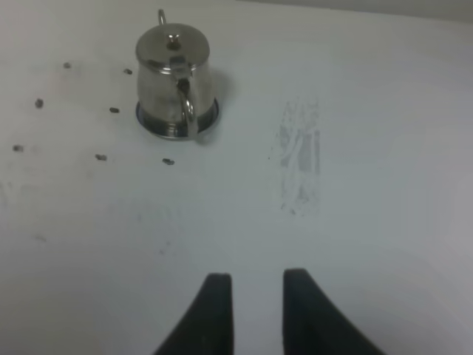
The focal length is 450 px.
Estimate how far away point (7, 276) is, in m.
0.385
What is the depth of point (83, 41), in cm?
59.1
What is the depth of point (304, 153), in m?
0.490
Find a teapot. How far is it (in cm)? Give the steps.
Position in the image: (175, 80)
Edge pixels: (177, 24), (177, 139)
Size in the image = 139 − 24 = 115 px
Real size ≈ 11.7 cm
Depth = focal length × real size ÷ size in the image = 450 × 11.7 ÷ 115 = 45.8 cm
